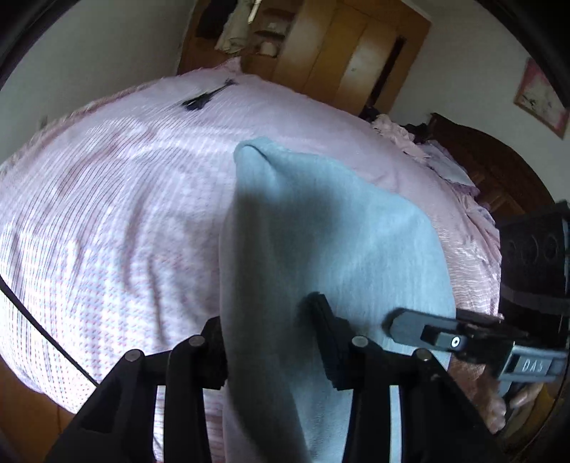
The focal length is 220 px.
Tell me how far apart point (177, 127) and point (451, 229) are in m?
0.796

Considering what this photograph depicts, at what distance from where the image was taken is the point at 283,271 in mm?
113

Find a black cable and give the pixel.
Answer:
(46, 334)

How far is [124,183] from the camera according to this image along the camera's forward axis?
0.216 metres

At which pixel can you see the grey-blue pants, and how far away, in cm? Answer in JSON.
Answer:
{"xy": [321, 232], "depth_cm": 12.5}

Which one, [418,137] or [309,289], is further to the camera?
[418,137]

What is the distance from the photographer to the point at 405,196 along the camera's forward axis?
1.748ft

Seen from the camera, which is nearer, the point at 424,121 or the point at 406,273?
the point at 406,273

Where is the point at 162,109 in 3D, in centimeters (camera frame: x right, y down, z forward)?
(-26.3, -30.3, 38.4)

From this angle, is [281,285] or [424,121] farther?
[424,121]

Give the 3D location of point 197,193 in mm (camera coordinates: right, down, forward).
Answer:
(-100, -59, 254)

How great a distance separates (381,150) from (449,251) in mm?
600

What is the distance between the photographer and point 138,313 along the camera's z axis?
0.517 feet

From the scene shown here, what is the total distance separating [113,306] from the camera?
0.489 feet

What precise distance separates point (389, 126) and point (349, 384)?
6.109 ft

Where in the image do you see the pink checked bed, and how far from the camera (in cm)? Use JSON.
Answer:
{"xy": [107, 214], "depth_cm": 18.2}

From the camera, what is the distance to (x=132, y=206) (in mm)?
201

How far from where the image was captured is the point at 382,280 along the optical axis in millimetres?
119

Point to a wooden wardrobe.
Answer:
(338, 53)

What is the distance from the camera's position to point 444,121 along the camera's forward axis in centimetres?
146.3

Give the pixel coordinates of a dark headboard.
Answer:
(498,171)

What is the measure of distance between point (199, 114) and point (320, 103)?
1.188 meters
